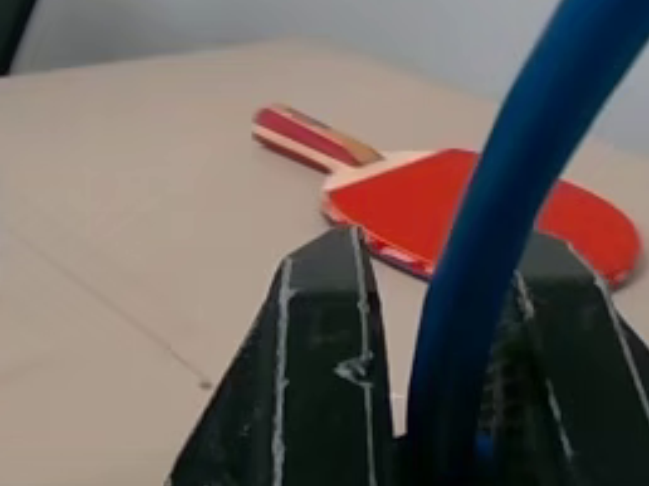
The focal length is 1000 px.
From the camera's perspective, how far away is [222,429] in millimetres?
70

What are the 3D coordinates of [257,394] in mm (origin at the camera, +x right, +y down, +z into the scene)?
(-5, 10, 69)

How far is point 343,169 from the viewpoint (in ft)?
1.867

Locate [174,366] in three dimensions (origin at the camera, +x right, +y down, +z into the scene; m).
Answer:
(-0.057, 0.046, 0.383)

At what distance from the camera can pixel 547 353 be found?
0.071m

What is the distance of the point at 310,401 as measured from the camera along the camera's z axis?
0.220 ft

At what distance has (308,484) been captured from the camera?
6.2 cm

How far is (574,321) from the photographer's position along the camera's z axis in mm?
75

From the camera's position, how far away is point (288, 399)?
68 mm

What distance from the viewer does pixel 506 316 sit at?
7.7 cm

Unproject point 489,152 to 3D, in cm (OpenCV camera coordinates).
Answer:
(1.0, -0.6, 6.3)

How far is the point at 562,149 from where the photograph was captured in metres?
0.060
